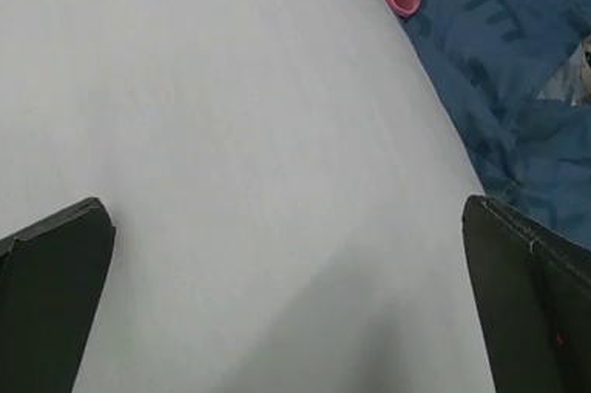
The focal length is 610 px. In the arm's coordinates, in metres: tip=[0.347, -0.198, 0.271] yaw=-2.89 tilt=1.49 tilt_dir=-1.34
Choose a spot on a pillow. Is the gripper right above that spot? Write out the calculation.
Pillow: at (125, 67)
Where the gripper would land: (274, 235)
Gap right in the picture ≈ -0.045 m
Gap up in the picture ≈ 0.045 m
Picture right, in the arm's axes = (cos(yaw), sin(yaw)) = (cos(-2.89), sin(-2.89)) = (-0.969, -0.249)
Picture up, in the arm's axes = (-sin(yaw), cos(yaw)) = (0.249, -0.969)
Move = gap right × picture right + gap up × picture up = -0.045 × (-0.969, -0.249) + 0.045 × (0.249, -0.969) = (0.055, -0.032) m
Goal = tip + move = (0.347, -0.198) + (0.055, -0.032) = (0.402, -0.230) m
Distance to move = √(0.055² + (-0.032)²) = 0.064 m
Lined up (within 0.02 m)? 0.064 ≥ 0.02, so no
